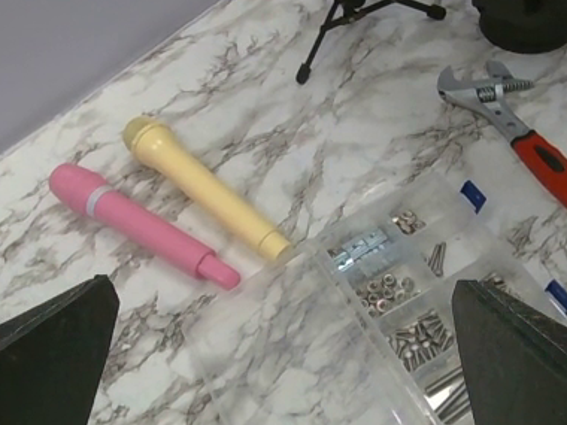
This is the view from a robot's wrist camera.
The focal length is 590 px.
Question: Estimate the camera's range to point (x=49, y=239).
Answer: About 61.4 cm

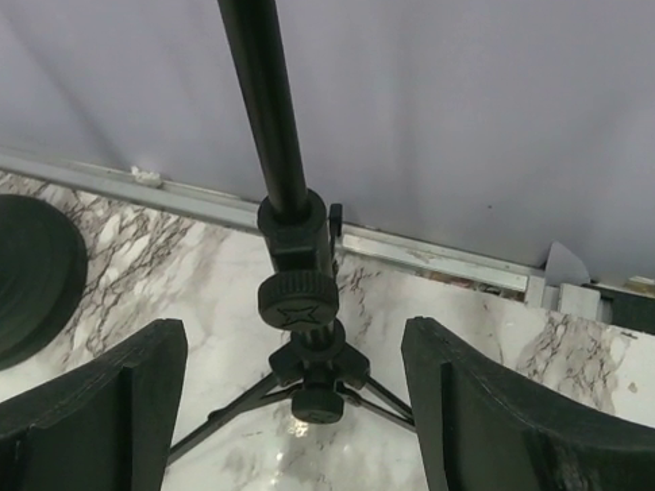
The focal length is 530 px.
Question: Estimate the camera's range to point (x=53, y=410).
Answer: About 8.2 cm

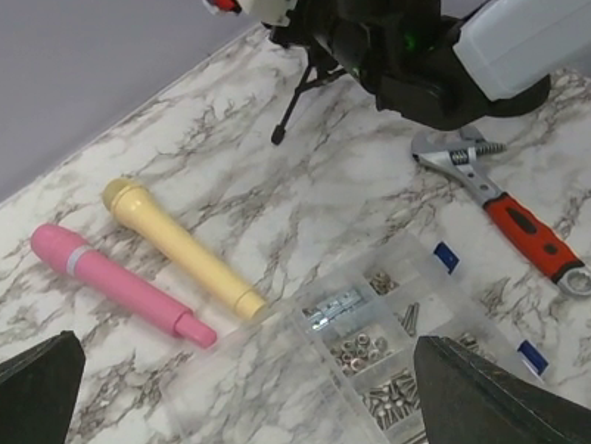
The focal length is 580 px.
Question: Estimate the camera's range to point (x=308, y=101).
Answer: About 73.8 cm

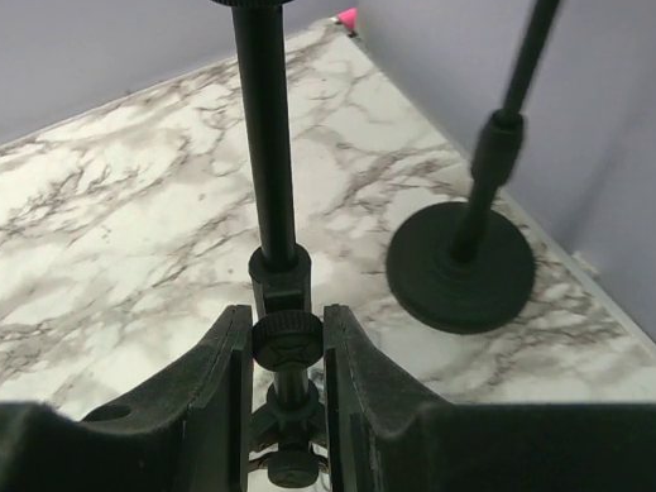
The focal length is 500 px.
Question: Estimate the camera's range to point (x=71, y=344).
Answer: About 36.4 cm

